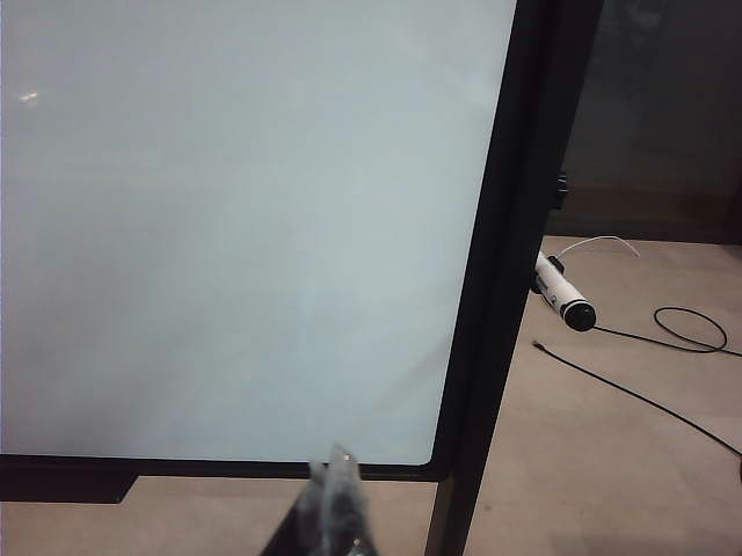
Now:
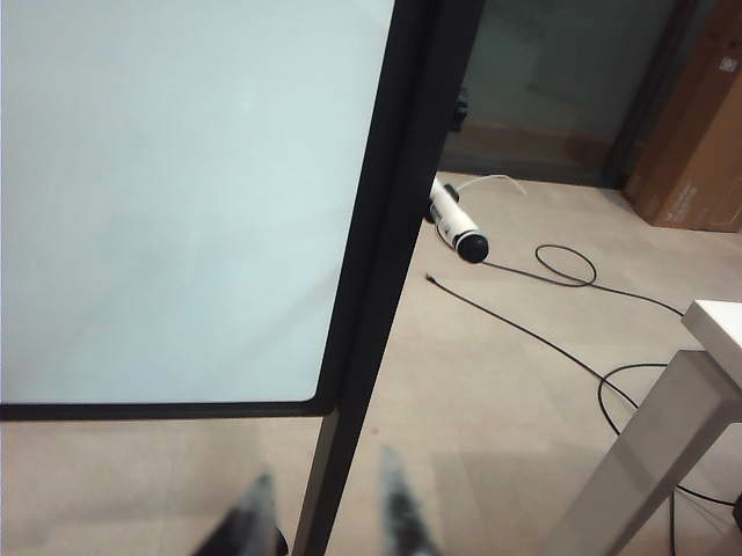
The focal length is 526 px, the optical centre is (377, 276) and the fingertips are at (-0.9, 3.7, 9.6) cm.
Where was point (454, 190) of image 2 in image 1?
[558, 261]
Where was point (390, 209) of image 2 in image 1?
[498, 282]
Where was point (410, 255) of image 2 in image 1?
[519, 323]
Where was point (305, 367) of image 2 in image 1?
[419, 433]
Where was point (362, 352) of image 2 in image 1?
[475, 417]
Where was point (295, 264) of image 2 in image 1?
[409, 335]
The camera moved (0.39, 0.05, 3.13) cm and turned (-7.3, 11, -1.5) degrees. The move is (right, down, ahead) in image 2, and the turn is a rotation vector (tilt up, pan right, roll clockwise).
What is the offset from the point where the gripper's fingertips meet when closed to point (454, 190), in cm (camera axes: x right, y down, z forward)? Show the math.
Same point in image 1: (558, 261)
Lens distortion: small
Corrected for the turn = (558, 261) rotated by (7.3, -11, 1.5) degrees = (453, 199)
Parallax in y = 199 - 190 = 9 px, too small to triangulate
Depth ≈ 29.9 cm
Right of the camera = (x - centre x) · depth / focal length = (454 - 377) · 29.9 / 526 = 4.4 cm
Down from the camera = (y - centre y) · depth / focal length = (190 - 276) · 29.9 / 526 = -4.9 cm
From the fingertips = (right, down, depth) - fingertips = (4.4, -4.9, 29.9) - (-0.9, 3.7, 9.6) = (5.3, -8.6, 20.3) cm
Between the fingers? no
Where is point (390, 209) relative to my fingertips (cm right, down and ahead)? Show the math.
Same point in image 1: (498, 282)
Lens distortion: small
Corrected for the turn = (498, 282) rotated by (7.3, -11, 1.5) degrees = (396, 217)
Parallax in y = 217 - 209 = 8 px, too small to triangulate
Depth ≈ 27.9 cm
Right of the camera = (x - centre x) · depth / focal length = (390 - 377) · 27.9 / 526 = 0.7 cm
Down from the camera = (y - centre y) · depth / focal length = (209 - 276) · 27.9 / 526 = -3.6 cm
From the fingertips = (right, down, depth) - fingertips = (0.7, -3.6, 27.9) - (-0.9, 3.7, 9.6) = (1.6, -7.3, 18.3) cm
Between the fingers? no
